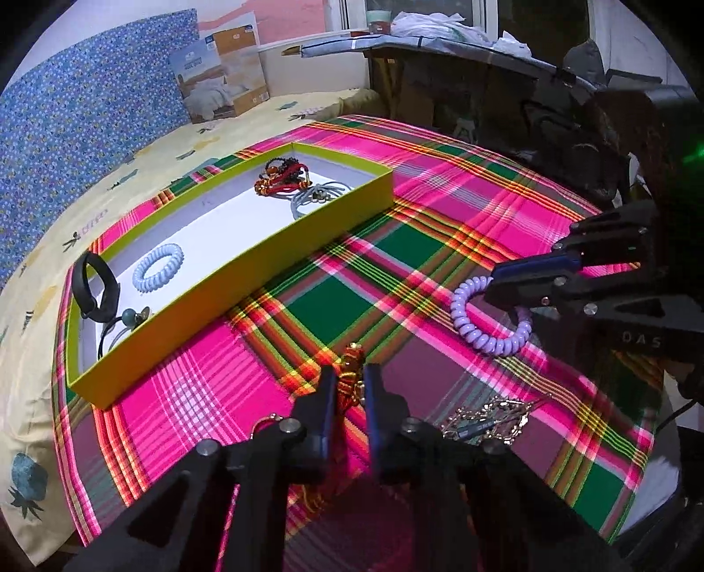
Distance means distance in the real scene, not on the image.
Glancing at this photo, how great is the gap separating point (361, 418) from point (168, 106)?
1.727m

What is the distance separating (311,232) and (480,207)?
6.18 inches

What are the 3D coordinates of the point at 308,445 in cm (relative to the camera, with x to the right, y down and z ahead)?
(-1.2, 4.3, 7.2)

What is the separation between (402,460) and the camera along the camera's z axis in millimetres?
66

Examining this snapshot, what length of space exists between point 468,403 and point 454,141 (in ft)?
1.240

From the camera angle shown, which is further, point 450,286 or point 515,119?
point 515,119

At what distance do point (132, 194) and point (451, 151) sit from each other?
2.782 feet

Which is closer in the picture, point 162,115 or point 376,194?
point 376,194

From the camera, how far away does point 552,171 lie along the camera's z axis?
1.560 feet

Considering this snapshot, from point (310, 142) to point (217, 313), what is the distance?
0.318m

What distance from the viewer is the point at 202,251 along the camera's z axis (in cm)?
20.2

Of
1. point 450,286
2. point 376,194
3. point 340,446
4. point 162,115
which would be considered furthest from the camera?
point 162,115

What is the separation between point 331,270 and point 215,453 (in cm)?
13.3

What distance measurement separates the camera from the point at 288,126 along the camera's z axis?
69.5cm

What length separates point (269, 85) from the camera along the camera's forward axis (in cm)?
112.8

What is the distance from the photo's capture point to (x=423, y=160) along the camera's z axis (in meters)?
0.282

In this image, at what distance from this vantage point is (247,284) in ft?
0.514

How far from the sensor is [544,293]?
112 millimetres

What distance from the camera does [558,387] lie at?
0.351ft

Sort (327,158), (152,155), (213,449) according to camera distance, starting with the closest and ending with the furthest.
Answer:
(213,449) < (327,158) < (152,155)

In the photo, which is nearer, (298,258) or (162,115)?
(298,258)

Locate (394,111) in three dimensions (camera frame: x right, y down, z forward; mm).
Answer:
(173, -713, 816)

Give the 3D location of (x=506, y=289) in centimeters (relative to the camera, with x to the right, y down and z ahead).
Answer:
(8.9, -0.7, 13.3)
